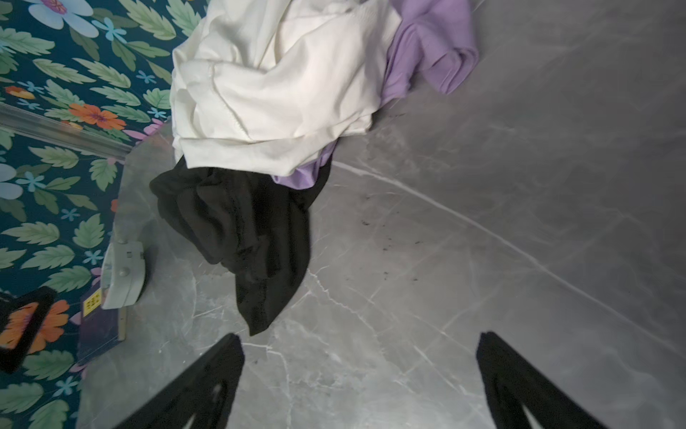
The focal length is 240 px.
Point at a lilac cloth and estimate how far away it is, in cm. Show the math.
Position in the image: (434, 45)
Edge pixels: (388, 52), (478, 52)
Apparent size = 478 - 388 = 90 px
Actual size ≈ 7.0 cm
Distance = focal length × actual size / apparent size = 240 × 7.0 / 90 = 18.7 cm
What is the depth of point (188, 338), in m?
0.32
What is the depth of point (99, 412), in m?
0.41
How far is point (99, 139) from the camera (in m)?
0.60
